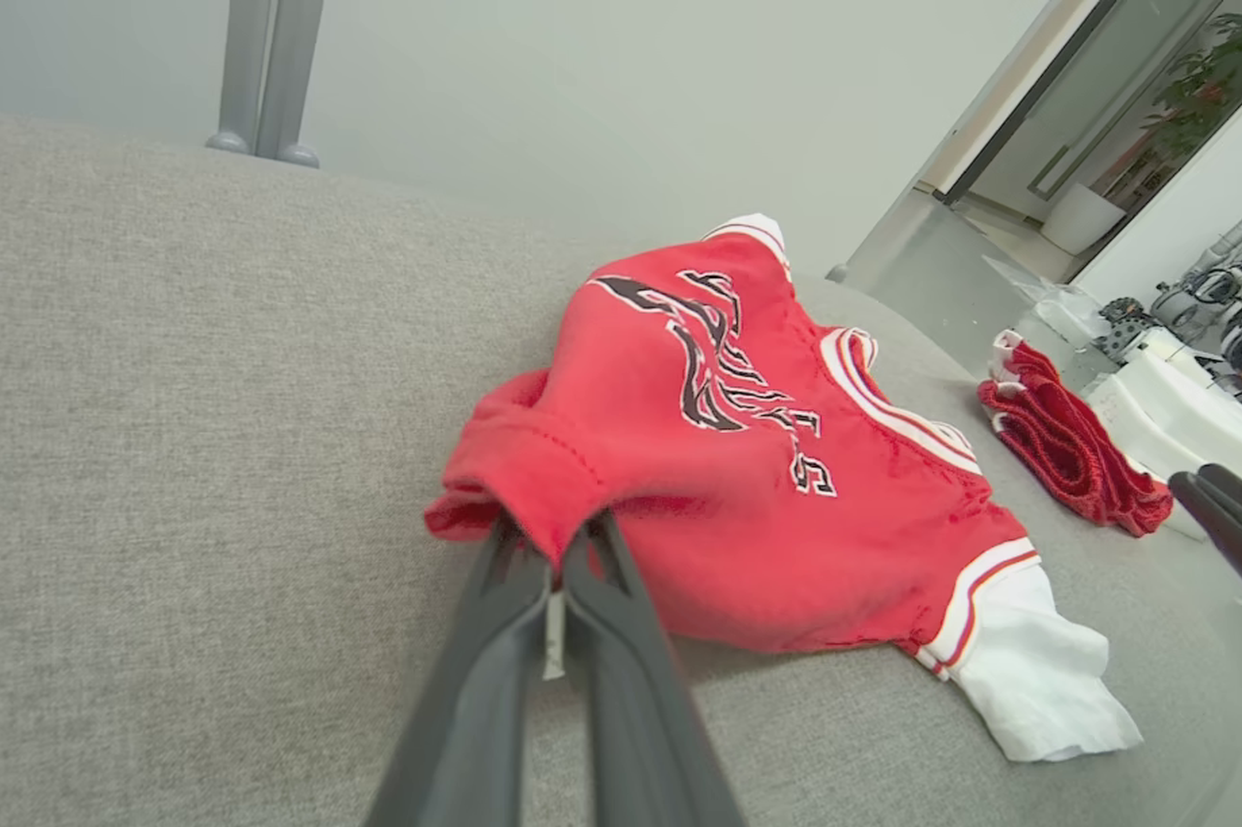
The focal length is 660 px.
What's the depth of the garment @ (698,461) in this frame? Looks like 8.7in.
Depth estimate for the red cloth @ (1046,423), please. 19.0in from the camera.
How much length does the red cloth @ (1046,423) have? close to 7.0in
